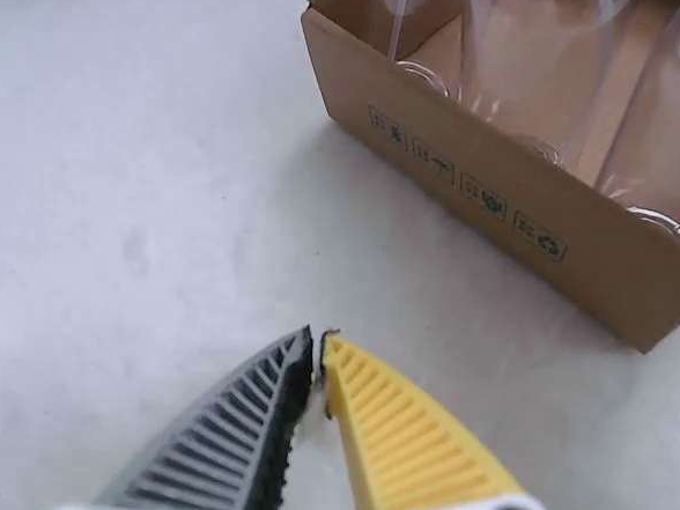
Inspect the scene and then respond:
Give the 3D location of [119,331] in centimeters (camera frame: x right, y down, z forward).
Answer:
(-8.3, 2.9, 19.8)

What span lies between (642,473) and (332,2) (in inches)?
7.16

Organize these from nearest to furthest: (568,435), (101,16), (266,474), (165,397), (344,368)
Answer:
(266,474)
(344,368)
(568,435)
(165,397)
(101,16)

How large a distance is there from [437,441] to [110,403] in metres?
0.134

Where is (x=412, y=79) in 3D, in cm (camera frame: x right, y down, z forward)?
(2.2, -5.3, 15.9)

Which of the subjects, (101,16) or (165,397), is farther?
(101,16)

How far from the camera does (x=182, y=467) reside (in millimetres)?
87

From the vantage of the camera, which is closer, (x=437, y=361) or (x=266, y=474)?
(x=266, y=474)

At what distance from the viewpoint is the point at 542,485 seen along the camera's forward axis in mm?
147

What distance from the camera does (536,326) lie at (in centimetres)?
17.1

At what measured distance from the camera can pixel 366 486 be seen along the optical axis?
0.291 ft

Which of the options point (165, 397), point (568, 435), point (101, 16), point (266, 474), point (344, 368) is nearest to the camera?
point (266, 474)

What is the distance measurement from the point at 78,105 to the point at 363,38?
0.513ft

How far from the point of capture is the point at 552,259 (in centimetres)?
16.4

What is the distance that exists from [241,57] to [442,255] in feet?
0.507

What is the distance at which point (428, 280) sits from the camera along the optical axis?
0.186 meters

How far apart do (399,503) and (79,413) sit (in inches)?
5.67

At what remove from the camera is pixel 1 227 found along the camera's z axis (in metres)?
0.237

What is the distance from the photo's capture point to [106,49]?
0.960 ft

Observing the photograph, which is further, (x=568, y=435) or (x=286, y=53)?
(x=286, y=53)

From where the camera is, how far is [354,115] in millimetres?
208

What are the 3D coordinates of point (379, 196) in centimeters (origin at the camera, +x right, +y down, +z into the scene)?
(1.6, -2.4, 20.9)

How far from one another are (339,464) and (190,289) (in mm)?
88
